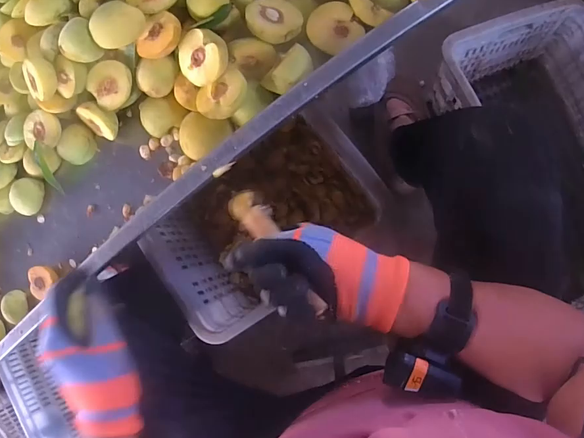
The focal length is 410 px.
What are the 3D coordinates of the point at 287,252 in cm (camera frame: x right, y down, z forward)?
(-0.4, 2.8, 33.6)

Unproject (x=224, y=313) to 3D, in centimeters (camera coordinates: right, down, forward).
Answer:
(-11.9, 16.8, 69.8)

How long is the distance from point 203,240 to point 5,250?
40.2 cm

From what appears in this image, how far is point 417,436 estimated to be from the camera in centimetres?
24.5

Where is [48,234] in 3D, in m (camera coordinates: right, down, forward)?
(-0.352, 0.014, 0.514)

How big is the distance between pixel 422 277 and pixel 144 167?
1.154 ft

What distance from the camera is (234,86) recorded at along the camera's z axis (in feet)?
1.321

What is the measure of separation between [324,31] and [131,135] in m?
0.275

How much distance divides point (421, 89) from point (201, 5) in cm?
59.6

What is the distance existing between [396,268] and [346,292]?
0.047 m

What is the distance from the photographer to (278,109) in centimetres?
40.2

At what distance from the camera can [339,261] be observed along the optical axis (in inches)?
12.71

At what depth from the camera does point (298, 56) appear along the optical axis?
40.8 cm

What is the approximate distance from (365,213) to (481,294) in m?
0.496

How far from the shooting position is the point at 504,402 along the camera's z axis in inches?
12.77

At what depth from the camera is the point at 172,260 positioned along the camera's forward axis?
2.146 ft

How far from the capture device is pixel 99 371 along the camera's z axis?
0.269 meters

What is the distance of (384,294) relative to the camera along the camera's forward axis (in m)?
0.321
